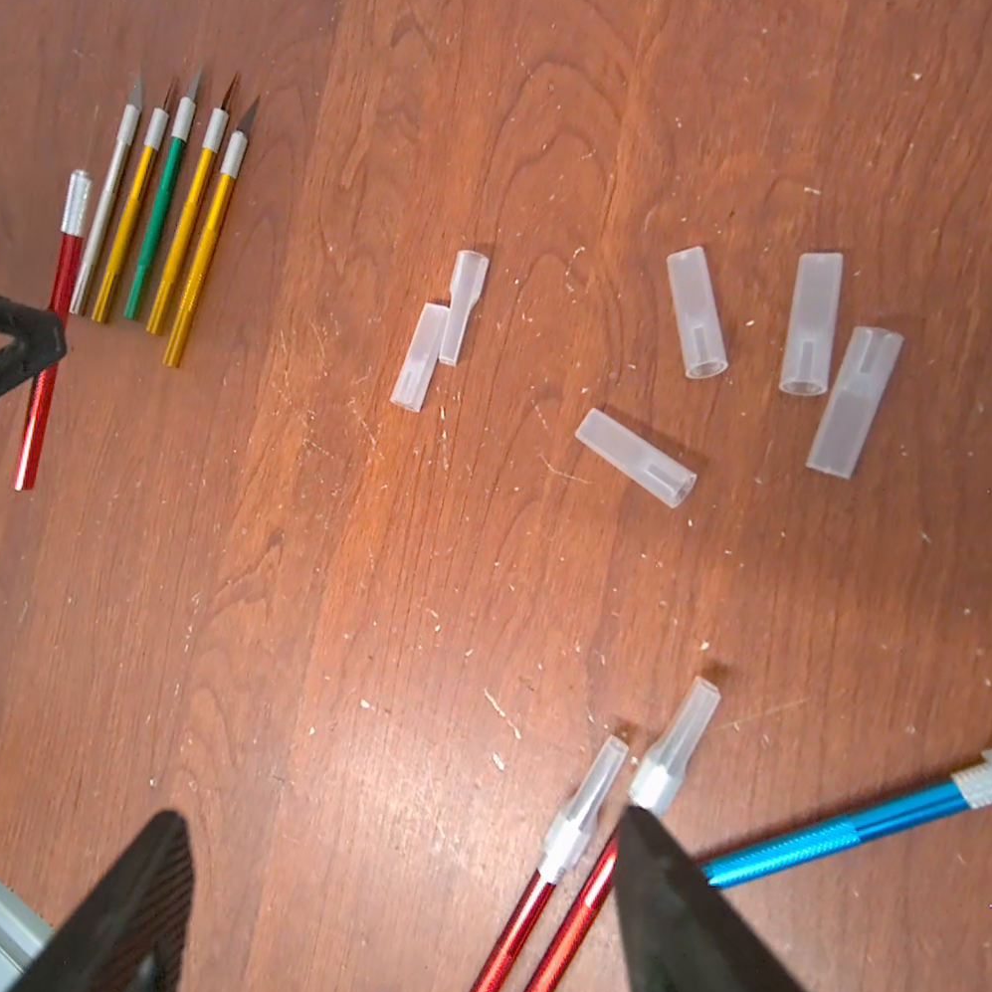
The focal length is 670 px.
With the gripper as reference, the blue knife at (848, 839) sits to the right.
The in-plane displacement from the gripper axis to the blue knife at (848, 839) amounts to 0.122 m to the right and 0.080 m down.
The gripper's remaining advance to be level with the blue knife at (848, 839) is 0.061 m.
